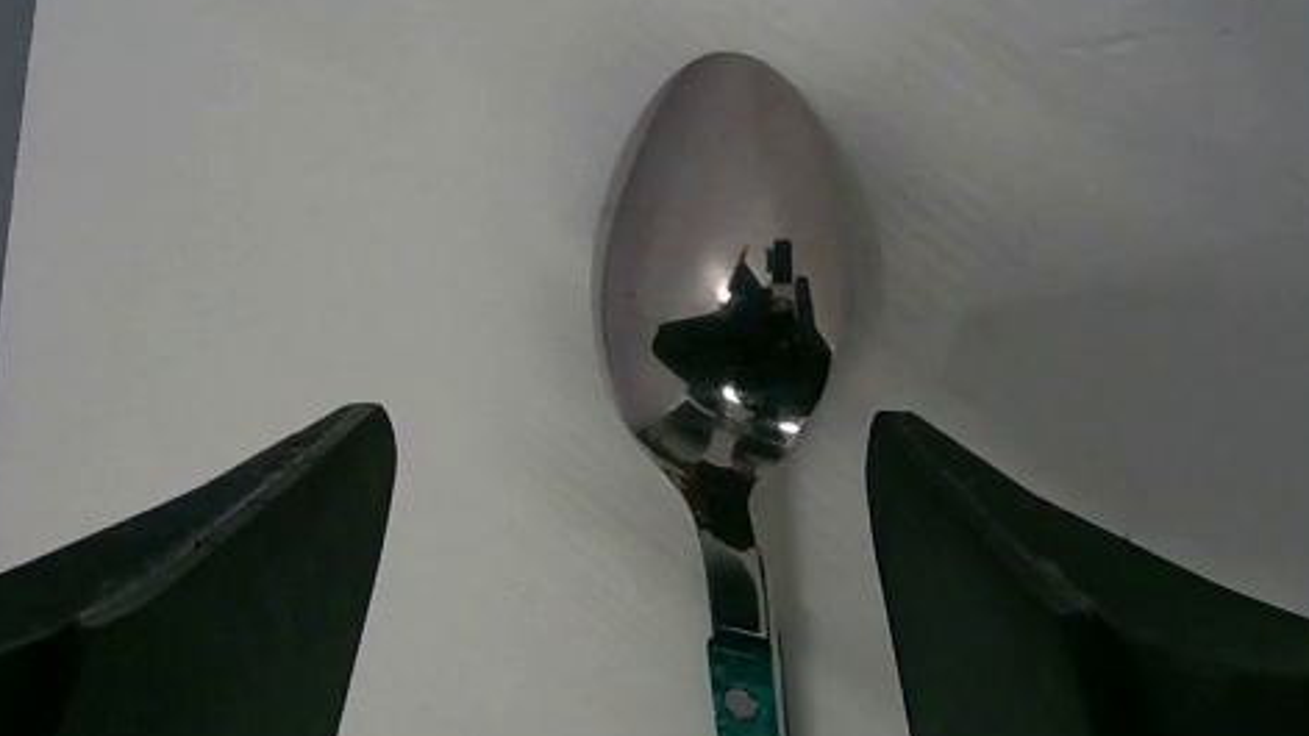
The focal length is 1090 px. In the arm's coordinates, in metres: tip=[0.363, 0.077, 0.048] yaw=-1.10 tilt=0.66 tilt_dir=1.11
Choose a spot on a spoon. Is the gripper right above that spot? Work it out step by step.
Spoon: pixel (732, 290)
Spot straight below the gripper: (670, 392)
Gap right in the picture ≈ 0.008 m
Gap up in the picture ≈ 0.016 m
Picture right, in the arm's axes = (cos(yaw), sin(yaw)) = (cos(-1.10), sin(-1.10)) = (0.454, -0.891)
Picture up, in the arm's axes = (-sin(yaw), cos(yaw)) = (0.891, 0.454)
Move = gap right × picture right + gap up × picture up = 0.008 × (0.454, -0.891) + 0.016 × (0.891, 0.454) = (0.018, 0.000) m
Target = tip + move = (0.363, 0.077) + (0.018, 0.000) = (0.381, 0.077) m
Length of the move = √(0.018² + 0.000²) = 0.018 m
Lined up (within 0.02 m)? 0.018 < 0.02, so yes
